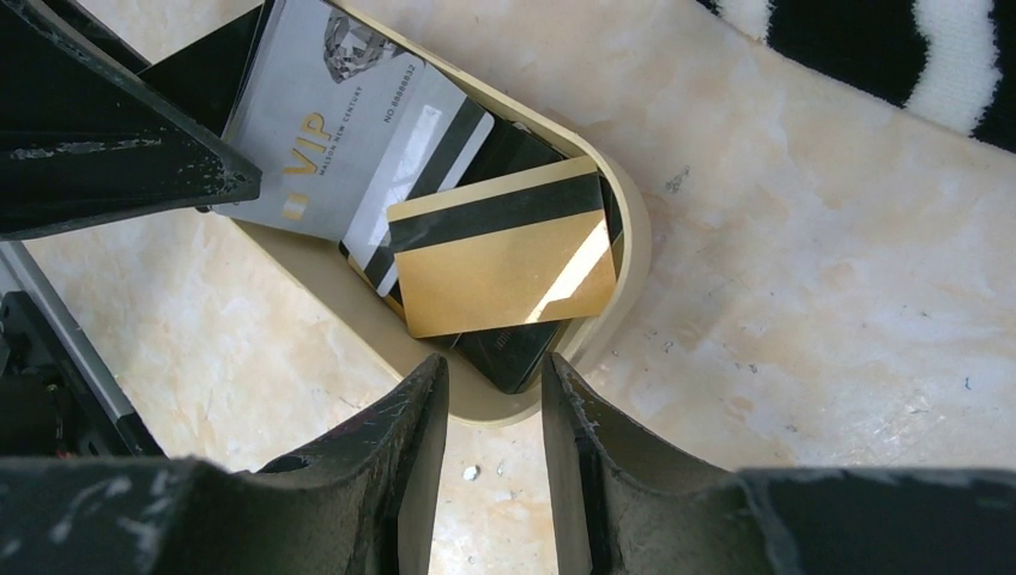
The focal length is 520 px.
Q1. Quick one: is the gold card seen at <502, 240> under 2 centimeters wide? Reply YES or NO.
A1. NO

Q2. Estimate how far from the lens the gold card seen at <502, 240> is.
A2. Roughly 7.4 inches

